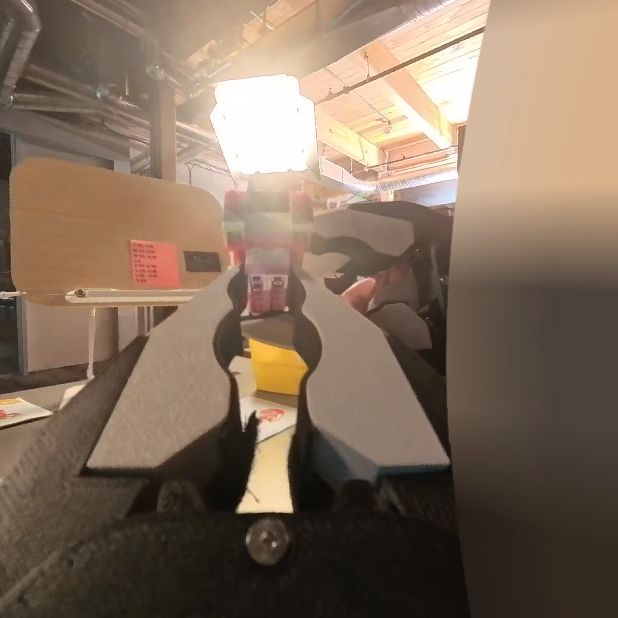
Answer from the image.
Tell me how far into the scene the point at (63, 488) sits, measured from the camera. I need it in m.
Estimated at 0.056 meters.
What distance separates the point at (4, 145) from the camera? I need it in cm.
315.6 centimeters.
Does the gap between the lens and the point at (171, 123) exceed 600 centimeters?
no
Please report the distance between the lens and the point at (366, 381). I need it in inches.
Approximately 3.3 inches.
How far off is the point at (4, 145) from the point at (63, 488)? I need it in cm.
It's about 466.4 centimeters.
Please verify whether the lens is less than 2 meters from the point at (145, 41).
no
